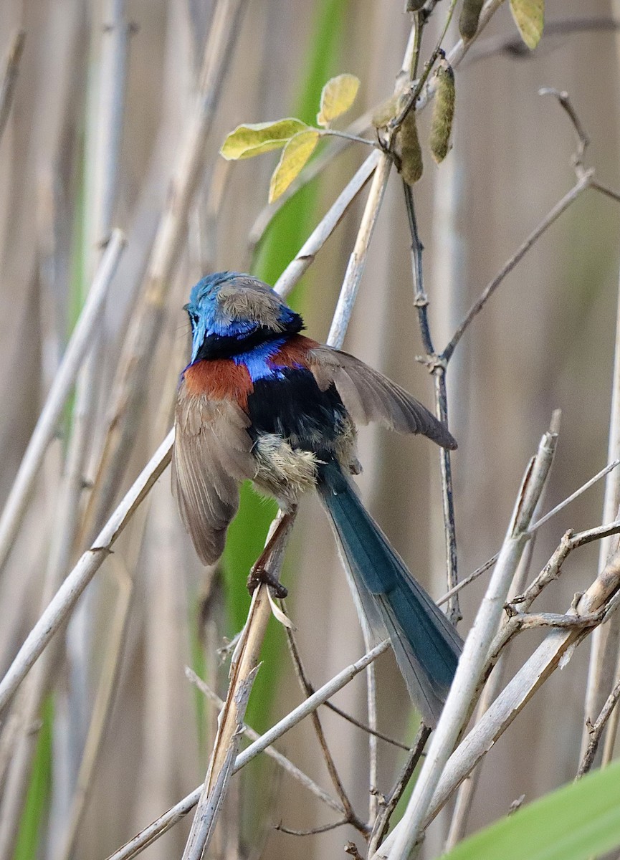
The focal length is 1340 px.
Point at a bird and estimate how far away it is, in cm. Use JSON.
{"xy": [296, 454], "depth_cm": 32.6}
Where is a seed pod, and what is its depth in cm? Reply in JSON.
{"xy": [442, 112], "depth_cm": 29.1}
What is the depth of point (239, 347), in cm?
34.4
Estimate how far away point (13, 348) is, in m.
0.447
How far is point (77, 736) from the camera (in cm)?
39.9
